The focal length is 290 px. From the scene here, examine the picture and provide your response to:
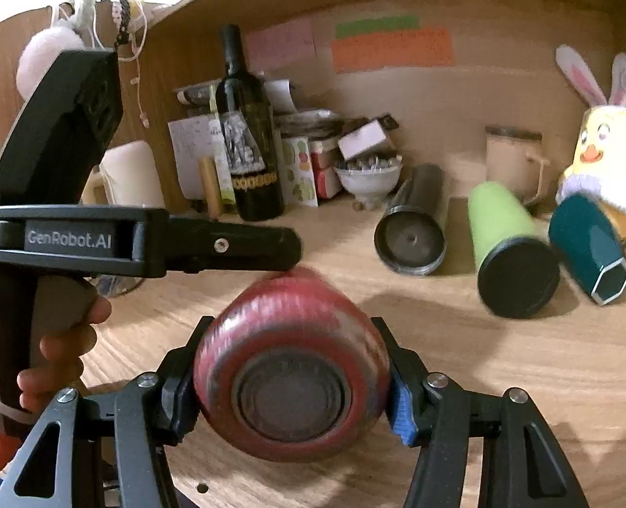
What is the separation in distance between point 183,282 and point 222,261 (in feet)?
0.675

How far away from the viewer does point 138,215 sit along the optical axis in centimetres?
7.2

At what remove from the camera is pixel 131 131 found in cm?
38.3

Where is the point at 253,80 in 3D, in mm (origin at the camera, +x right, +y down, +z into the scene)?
(-77, -238, 345)

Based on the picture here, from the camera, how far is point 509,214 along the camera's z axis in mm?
194

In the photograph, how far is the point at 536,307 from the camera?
16.5cm

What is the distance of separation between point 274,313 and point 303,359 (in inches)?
0.61

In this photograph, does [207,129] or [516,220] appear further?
[207,129]

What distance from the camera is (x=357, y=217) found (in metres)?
0.391

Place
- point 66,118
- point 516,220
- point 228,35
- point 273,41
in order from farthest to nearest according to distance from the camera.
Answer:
point 273,41
point 228,35
point 516,220
point 66,118

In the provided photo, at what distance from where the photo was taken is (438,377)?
0.078 meters

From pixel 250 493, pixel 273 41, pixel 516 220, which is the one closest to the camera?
pixel 250 493

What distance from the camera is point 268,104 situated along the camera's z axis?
15.04 inches

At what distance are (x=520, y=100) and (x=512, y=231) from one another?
328 millimetres

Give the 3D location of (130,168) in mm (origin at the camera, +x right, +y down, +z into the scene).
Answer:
(-243, -116, 326)

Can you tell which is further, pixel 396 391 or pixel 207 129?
pixel 207 129

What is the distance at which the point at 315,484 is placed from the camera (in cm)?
10.4

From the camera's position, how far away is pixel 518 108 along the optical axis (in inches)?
12.94

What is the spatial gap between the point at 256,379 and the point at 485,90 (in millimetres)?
487

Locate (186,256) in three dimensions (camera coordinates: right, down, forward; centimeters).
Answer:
(-4.3, 0.1, 9.4)

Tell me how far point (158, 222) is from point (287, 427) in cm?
7.3

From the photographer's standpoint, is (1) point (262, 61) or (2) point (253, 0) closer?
(2) point (253, 0)

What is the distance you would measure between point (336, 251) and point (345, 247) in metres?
0.012
